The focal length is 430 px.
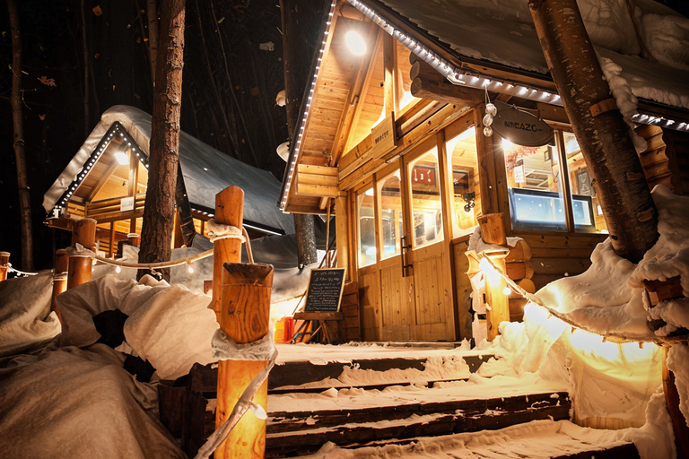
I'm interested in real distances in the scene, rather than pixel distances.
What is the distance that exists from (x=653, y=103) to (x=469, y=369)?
3.89 m

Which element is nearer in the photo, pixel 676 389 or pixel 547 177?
pixel 676 389

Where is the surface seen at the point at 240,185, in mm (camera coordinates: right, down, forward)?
(-3920, -1680, 16453)

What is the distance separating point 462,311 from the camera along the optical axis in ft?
18.8

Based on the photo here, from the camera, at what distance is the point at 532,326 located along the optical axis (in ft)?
12.8

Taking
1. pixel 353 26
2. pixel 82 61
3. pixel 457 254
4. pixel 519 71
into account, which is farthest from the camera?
pixel 82 61

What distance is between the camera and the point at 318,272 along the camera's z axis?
28.6 feet

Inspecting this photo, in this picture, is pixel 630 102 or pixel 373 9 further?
pixel 373 9

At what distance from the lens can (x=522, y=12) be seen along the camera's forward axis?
23.0 feet

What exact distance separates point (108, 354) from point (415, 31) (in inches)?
170

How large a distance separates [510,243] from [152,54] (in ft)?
39.5

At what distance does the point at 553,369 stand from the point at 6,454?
146 inches

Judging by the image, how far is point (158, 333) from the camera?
312cm

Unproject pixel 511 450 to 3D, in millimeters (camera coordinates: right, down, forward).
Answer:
(1047, 1384, 2723)

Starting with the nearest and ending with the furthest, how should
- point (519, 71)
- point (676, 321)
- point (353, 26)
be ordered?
point (676, 321) < point (519, 71) < point (353, 26)

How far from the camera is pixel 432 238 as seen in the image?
6520 mm

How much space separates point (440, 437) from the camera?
2.81 metres

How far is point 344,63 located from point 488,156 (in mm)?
3906

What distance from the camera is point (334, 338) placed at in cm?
827

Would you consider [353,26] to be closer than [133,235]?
Yes

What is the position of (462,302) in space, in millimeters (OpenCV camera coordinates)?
(1556, 965, 5738)

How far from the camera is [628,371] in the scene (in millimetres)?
3102

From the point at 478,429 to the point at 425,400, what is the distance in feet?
1.30
